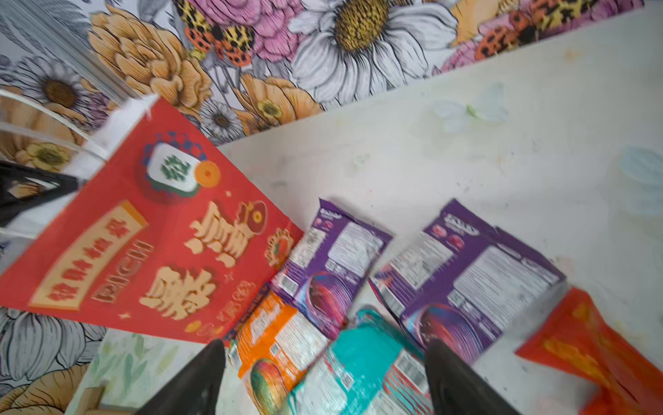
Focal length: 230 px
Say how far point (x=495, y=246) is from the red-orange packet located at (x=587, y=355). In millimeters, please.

Roughly 104 mm.

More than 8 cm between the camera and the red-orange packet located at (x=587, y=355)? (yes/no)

Yes.

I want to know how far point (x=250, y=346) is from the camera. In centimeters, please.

Roughly 31.5 cm.

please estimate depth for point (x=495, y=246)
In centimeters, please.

Roughly 25.4 cm.

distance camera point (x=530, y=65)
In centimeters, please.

Roughly 36.7 cm.

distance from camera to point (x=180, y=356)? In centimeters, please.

Roughly 41.0 cm.

